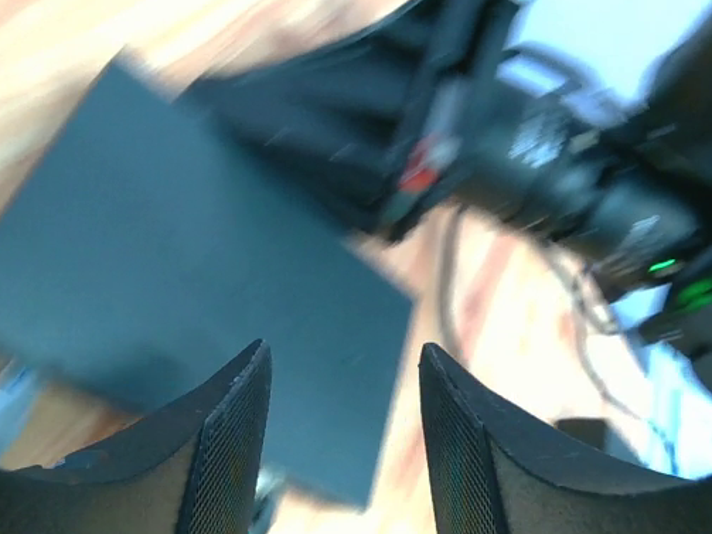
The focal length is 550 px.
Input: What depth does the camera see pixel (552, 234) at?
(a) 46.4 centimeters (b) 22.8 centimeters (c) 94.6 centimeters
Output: (b) 22.8 centimeters
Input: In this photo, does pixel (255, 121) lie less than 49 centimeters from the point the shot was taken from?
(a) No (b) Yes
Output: (b) Yes
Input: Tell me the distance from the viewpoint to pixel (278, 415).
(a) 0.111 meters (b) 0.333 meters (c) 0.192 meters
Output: (c) 0.192 meters
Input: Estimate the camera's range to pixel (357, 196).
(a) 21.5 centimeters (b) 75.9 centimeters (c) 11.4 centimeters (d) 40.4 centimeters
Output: (a) 21.5 centimeters
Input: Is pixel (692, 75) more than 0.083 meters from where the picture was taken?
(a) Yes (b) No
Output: (a) Yes
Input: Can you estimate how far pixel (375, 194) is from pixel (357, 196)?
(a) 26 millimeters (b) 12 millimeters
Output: (b) 12 millimeters
